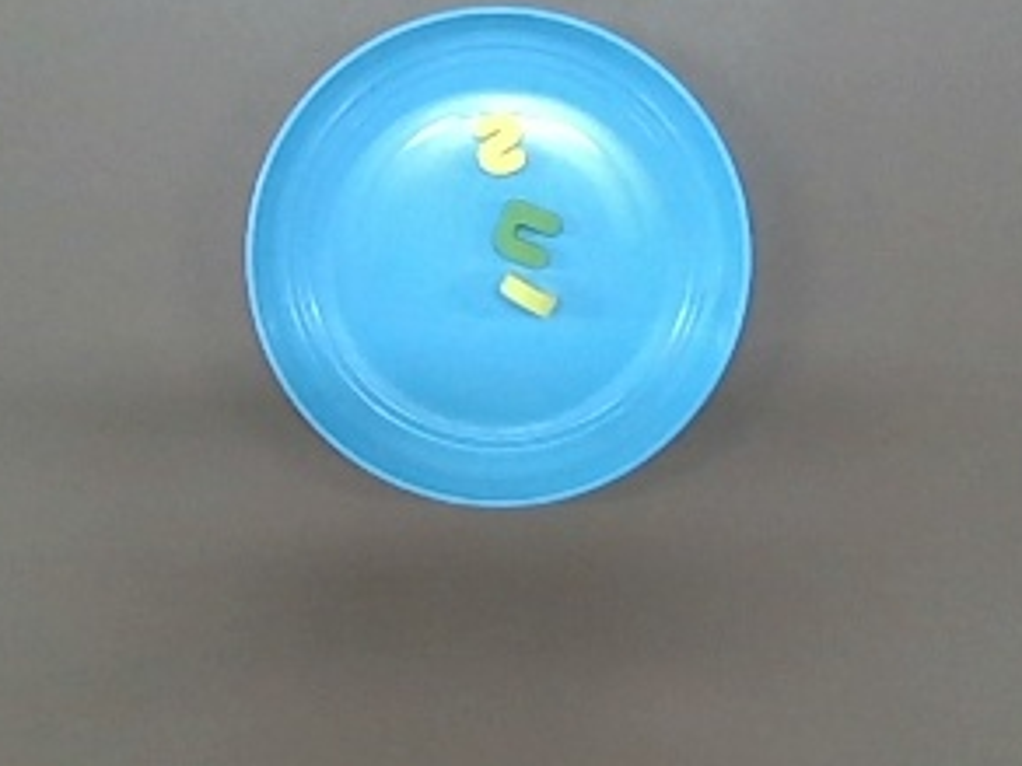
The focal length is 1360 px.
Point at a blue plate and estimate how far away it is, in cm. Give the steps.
Pixel: (495, 253)
Endpoints: (322, 80), (673, 431)
Span in the image = √((673 - 322)² + (431 - 80)²) = 496 px
True span ≈ 19.5 cm
Depth = focal length · true span / span in the image = 1360 · 19.5 / 496 = 53.5 cm
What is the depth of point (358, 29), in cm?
54.0
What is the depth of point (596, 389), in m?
0.554
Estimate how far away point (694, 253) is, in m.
0.541
